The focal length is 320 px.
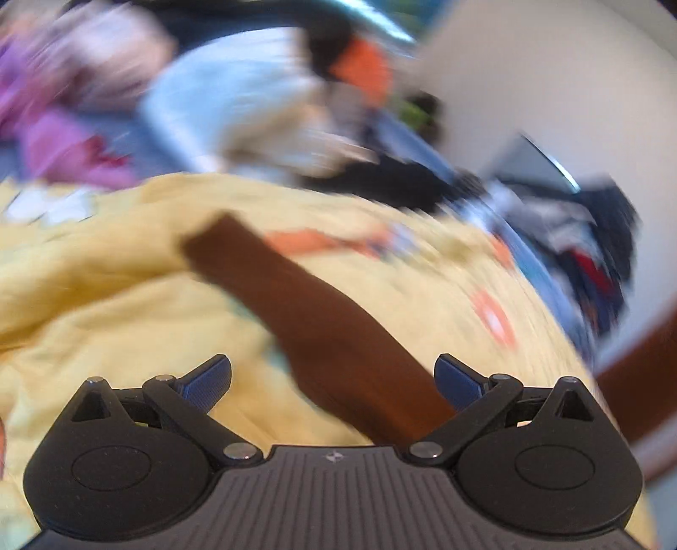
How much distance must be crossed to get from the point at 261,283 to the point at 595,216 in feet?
6.423

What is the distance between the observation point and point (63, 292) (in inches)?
4.32

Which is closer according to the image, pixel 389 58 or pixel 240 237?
pixel 240 237

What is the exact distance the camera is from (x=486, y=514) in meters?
0.039

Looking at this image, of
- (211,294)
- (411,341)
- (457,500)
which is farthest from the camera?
(411,341)

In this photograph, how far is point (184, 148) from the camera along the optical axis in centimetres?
29.2

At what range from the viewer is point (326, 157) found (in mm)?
358

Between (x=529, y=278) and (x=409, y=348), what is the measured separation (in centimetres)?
70.2

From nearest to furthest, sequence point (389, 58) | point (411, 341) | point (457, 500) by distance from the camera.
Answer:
1. point (457, 500)
2. point (411, 341)
3. point (389, 58)

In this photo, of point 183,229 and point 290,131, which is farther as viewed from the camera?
point 290,131

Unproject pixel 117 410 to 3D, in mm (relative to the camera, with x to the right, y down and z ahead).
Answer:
(-59, 35, 67)

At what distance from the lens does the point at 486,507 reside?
0.131 feet

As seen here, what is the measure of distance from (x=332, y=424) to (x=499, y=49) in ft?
9.824

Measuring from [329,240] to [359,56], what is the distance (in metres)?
1.053

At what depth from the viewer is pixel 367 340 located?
0.214m

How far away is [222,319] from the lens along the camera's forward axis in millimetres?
165

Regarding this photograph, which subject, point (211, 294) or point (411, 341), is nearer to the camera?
point (211, 294)

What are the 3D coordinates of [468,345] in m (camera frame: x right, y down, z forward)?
(0.136, 0.064, 0.294)

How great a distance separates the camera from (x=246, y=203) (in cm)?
23.8

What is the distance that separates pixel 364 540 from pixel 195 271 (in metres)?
0.165

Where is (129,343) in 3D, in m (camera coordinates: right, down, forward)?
(-0.095, 0.029, 0.124)

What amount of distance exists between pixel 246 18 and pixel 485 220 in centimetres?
60.1

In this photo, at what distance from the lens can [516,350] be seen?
35.5 centimetres
